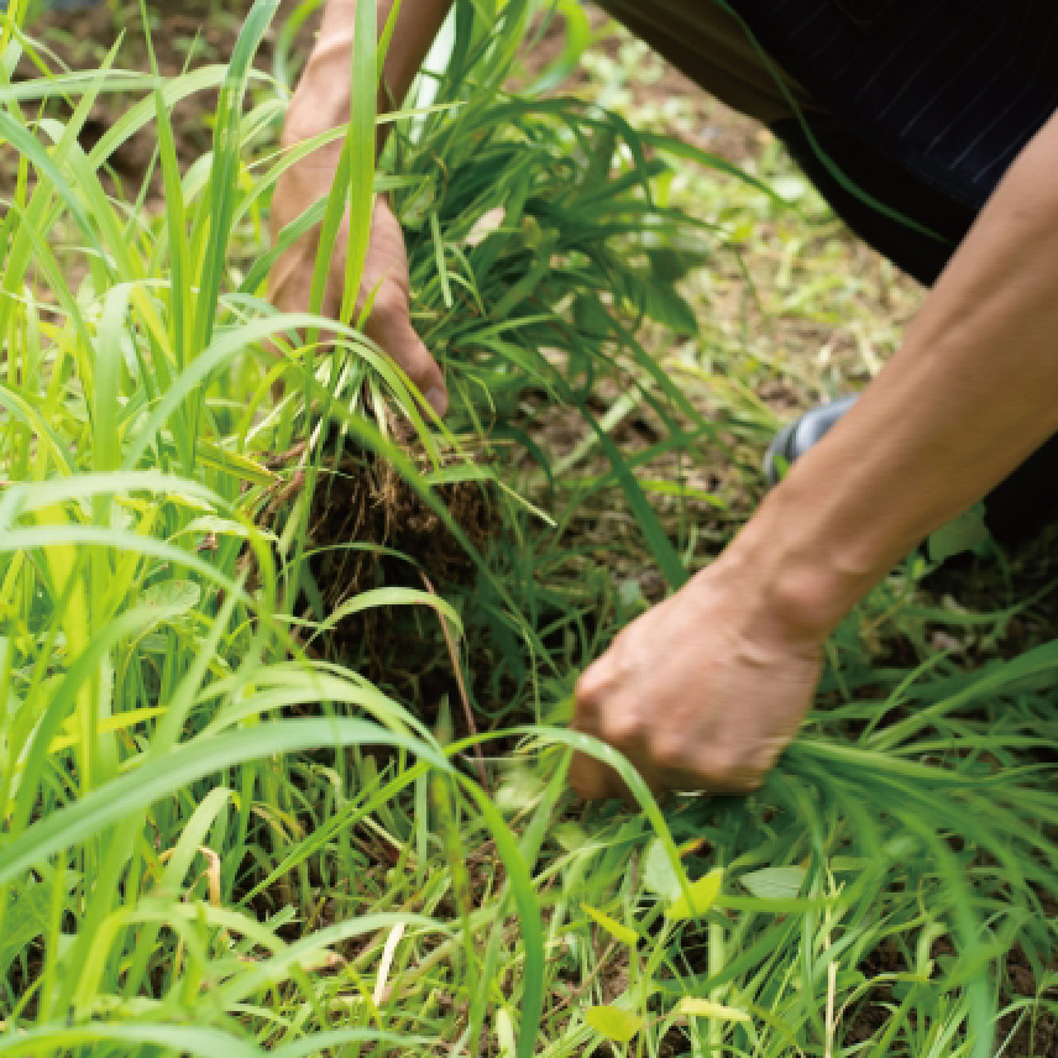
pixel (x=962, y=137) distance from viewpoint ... 100 centimetres
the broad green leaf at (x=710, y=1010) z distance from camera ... 75 centimetres
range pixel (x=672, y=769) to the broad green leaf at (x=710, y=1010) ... 12 centimetres
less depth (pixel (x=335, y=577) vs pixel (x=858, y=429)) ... Pixel (x=858, y=429)
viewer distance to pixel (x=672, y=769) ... 81 centimetres
